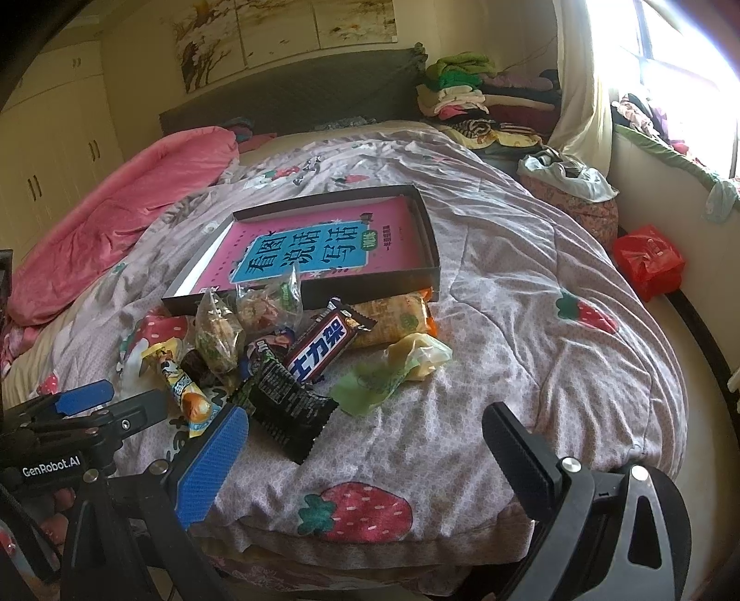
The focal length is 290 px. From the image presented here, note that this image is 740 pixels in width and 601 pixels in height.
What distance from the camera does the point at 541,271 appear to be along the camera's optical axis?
27.5 cm

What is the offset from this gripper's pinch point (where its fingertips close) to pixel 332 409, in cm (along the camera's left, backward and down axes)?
(2.4, -5.0, 2.0)

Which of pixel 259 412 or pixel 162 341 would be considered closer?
pixel 259 412

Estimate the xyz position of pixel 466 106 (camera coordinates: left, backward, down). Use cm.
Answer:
(-57.2, -120.0, -124.3)

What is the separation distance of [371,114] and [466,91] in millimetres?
724

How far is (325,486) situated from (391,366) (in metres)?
0.092

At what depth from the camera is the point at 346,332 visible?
0.666 feet

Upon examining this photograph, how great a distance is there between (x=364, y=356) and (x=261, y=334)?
0.088m

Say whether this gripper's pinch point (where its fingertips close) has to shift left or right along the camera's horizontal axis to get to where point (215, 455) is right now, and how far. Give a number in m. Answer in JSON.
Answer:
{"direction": "left", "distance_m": 0.051}

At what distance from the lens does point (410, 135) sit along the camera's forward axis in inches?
32.28

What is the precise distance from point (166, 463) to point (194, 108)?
8.790 feet

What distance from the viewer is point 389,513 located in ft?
0.476

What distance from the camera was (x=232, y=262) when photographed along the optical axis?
351 mm

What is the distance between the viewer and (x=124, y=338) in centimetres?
26.5

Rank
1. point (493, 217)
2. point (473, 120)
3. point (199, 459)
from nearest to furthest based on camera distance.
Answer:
1. point (199, 459)
2. point (493, 217)
3. point (473, 120)

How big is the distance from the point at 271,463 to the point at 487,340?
18.4 cm

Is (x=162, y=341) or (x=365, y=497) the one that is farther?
(x=162, y=341)

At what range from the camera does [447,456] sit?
0.520 ft

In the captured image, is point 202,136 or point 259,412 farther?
point 202,136

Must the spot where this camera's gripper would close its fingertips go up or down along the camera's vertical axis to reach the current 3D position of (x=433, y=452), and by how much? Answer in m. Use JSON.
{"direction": "down", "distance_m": 0.044}

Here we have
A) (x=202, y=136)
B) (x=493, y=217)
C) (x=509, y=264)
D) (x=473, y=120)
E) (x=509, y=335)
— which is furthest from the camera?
(x=473, y=120)

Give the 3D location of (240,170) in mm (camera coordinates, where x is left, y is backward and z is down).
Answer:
(470, -869, -568)

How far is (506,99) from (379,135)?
3.461 feet

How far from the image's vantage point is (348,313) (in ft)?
0.721

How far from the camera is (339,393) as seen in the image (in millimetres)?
202

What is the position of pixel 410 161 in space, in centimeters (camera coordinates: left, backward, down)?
(-10.9, -61.9, -40.2)

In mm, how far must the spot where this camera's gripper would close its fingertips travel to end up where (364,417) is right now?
57
